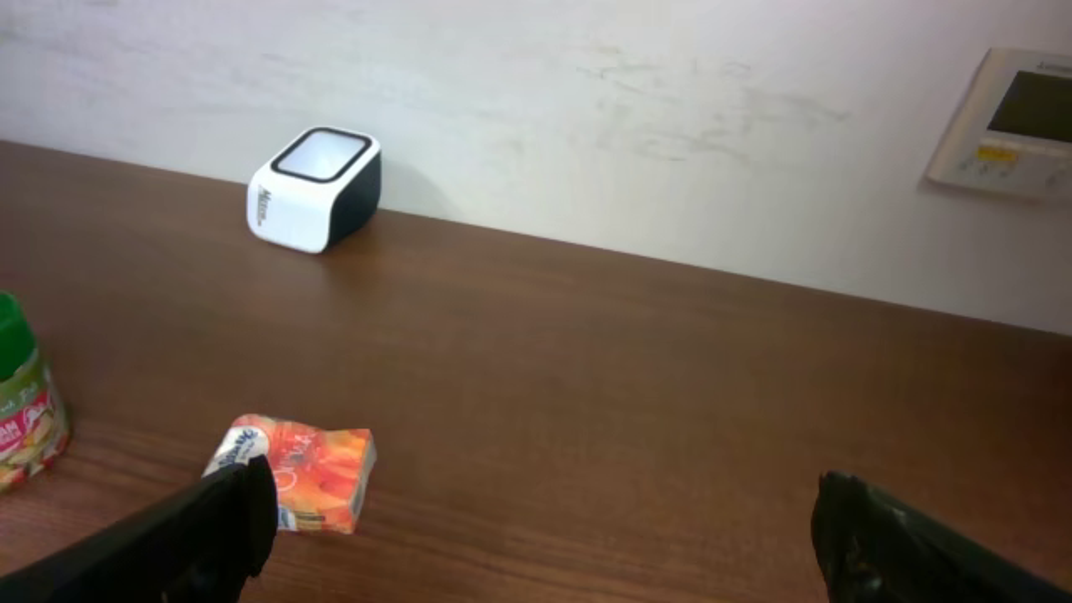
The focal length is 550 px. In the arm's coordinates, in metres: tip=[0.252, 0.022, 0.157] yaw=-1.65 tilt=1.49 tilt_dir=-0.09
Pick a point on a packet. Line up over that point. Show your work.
Packet: pixel (322, 459)
Spot straight below the gripper: below the image
Error right in the image ~ -0.089 m
Error up in the image ~ 0.134 m
Image right, in the arm's axes = (cos(yaw), sin(yaw)) = (cos(-1.65), sin(-1.65)) = (-0.079, -0.997)
Image up, in the arm's axes = (-sin(yaw), cos(yaw)) = (0.997, -0.079)
Move = error right * image right + error up * image up = -0.089 * (-0.079, -0.997) + 0.134 * (0.997, -0.079) = (0.141, 0.078) m
New position = tip + move = (0.252, 0.022) + (0.141, 0.078) = (0.393, 0.100) m
Length of the move = sqrt(0.141**2 + 0.078**2) = 0.161 m
Lined up before moving (within 0.02 m)? 0.161 >= 0.02, so no
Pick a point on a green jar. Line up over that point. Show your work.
Green jar: pixel (36, 432)
Spot straight below the gripper: below the image
Error right in the image ~ -0.230 m
Error up in the image ~ 0.135 m
Image right, in the arm's axes = (cos(yaw), sin(yaw)) = (cos(-1.65), sin(-1.65)) = (-0.079, -0.997)
Image up, in the arm's axes = (-sin(yaw), cos(yaw)) = (0.997, -0.079)
Move = error right * image right + error up * image up = -0.230 * (-0.079, -0.997) + 0.135 * (0.997, -0.079) = (0.153, 0.219) m
New position = tip + move = (0.252, 0.022) + (0.153, 0.219) = (0.405, 0.241) m
Length of the move = sqrt(0.153**2 + 0.219**2) = 0.267 m
Lined up before moving (within 0.02 m)? 0.267 >= 0.02, so no
